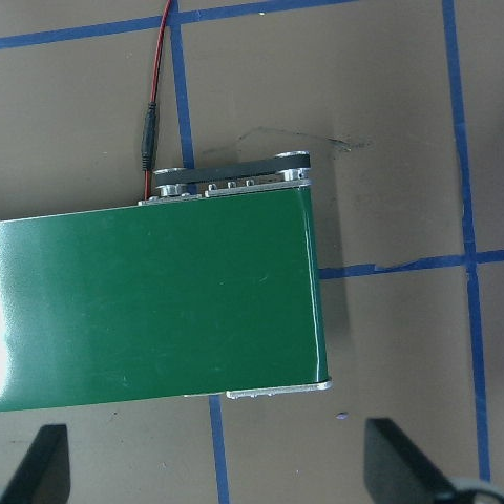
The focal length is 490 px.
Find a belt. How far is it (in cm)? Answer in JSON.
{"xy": [81, 316], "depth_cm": 38.2}
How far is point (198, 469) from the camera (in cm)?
45.1
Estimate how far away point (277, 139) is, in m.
0.431
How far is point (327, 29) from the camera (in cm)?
42.4
